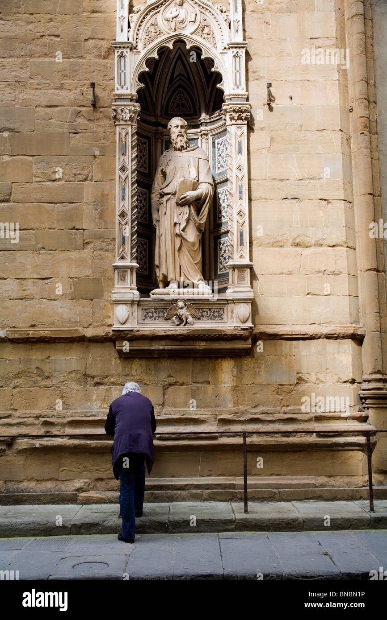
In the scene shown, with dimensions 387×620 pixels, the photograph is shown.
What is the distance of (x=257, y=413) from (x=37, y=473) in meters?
3.07

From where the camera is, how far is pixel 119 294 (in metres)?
7.93

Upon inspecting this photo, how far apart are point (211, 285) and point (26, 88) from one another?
4.02 meters

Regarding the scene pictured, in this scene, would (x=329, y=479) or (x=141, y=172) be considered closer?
(x=329, y=479)

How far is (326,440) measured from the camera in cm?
768

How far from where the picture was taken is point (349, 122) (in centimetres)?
862

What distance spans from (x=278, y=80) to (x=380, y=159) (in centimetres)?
194

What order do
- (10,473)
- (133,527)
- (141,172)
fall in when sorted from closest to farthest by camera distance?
(133,527) < (10,473) < (141,172)

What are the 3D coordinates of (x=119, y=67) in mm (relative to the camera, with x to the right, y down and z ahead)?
(-1088, -3552, 8336)

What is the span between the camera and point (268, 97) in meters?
8.39

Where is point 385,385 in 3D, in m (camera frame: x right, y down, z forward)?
(2.72, 1.07, 8.05)

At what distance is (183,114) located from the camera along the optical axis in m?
9.57

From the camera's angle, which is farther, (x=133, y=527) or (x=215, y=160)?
(x=215, y=160)

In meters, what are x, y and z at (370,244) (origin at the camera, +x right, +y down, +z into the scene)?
(2.58, -0.95, 8.30)

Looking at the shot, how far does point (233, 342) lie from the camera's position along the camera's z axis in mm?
7883

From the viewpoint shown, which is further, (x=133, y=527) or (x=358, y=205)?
(x=358, y=205)

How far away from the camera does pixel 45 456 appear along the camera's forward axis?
768cm

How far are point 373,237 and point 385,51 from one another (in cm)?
299

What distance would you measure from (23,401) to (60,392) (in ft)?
1.68

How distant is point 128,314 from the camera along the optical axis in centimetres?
791

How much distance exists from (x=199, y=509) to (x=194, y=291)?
3022mm

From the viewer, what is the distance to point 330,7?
8.62m
